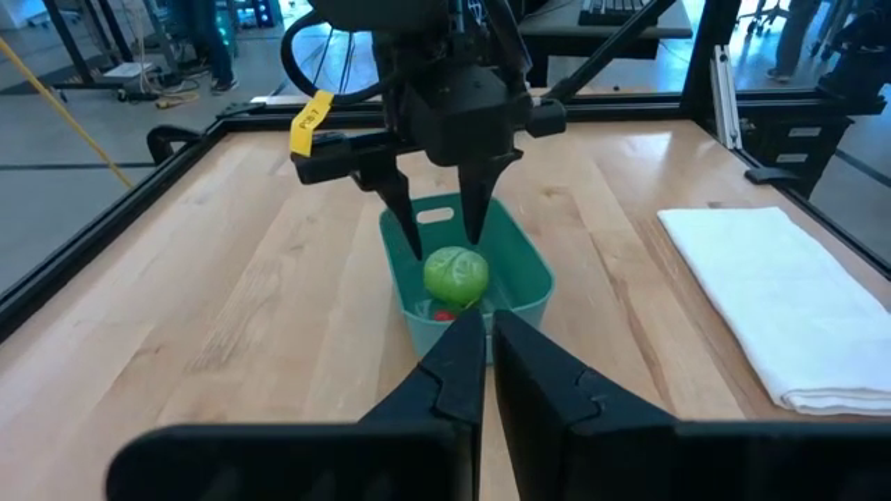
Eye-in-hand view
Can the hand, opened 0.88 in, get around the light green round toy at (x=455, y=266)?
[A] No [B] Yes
A
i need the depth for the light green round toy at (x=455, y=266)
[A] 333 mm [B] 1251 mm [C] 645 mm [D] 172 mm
A
